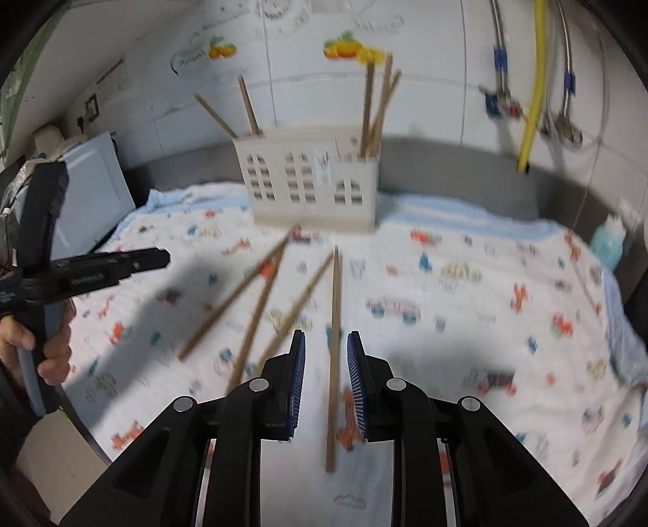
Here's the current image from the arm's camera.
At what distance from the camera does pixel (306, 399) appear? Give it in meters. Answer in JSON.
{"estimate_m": 0.184}
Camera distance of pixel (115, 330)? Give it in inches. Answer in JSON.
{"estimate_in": 9.5}
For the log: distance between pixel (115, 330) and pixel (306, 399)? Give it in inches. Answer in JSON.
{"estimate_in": 10.7}
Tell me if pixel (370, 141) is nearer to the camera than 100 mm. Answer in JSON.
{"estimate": false}
